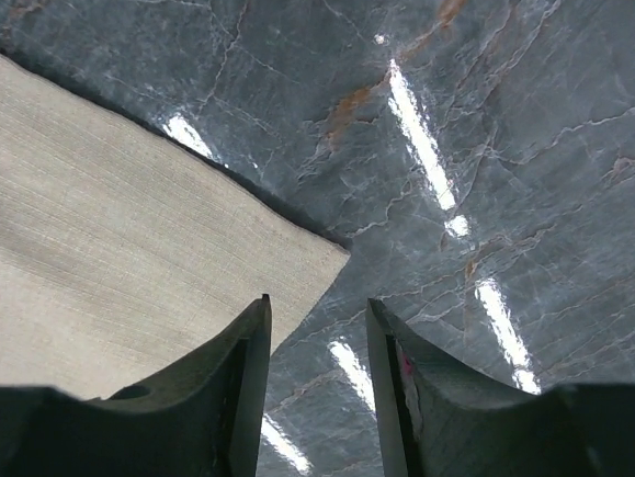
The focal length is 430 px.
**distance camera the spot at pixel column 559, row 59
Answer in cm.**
14.5cm from the camera.

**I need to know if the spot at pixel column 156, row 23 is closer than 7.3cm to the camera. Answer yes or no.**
No

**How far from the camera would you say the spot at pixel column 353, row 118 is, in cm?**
About 15.7cm from the camera.

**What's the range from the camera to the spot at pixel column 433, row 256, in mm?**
Looks like 185mm.

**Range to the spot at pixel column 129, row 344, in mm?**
Approximately 213mm.

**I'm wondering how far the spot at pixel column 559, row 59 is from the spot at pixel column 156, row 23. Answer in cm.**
Close to 13.6cm.

